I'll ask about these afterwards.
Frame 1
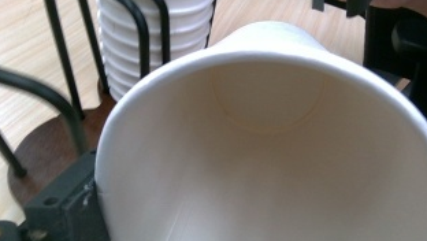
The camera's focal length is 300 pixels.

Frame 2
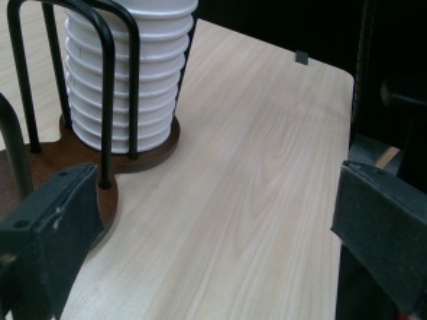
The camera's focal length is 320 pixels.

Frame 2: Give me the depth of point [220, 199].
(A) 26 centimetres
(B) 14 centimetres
(A)
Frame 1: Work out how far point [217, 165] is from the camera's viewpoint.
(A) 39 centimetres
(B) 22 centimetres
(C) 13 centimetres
(C)
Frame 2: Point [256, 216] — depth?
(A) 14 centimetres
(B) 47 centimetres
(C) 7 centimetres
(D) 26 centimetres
(D)
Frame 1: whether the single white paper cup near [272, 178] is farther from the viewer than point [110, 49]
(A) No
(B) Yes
(A)
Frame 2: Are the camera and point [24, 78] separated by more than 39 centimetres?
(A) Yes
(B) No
(B)
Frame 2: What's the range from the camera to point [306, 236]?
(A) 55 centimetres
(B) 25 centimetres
(B)
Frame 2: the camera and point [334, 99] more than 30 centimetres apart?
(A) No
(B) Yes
(B)
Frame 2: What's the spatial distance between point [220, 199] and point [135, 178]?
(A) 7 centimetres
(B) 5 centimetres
(A)
